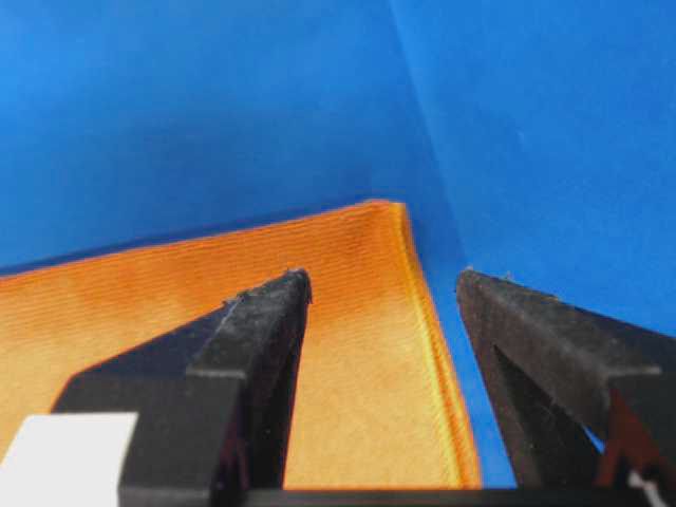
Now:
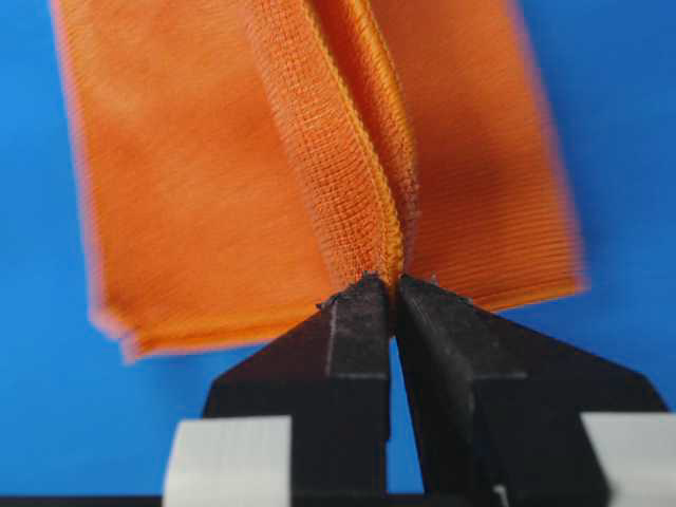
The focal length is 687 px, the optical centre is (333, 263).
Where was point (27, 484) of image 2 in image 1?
out of view
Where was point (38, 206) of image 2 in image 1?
out of view
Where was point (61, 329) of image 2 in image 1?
out of view
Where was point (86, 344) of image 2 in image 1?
out of view
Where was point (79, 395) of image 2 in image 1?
out of view
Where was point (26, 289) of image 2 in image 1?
out of view
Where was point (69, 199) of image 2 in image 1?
out of view
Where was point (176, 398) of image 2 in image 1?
out of view
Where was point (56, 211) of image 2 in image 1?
out of view
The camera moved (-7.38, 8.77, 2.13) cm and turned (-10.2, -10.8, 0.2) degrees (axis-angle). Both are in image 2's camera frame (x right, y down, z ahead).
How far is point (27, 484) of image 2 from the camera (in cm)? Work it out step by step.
Same point in image 1: out of view, so can't triangulate
Depth ≈ 24.5 cm
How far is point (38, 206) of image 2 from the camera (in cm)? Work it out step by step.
Same point in image 1: out of view, so can't triangulate
Depth ≈ 25.4 cm
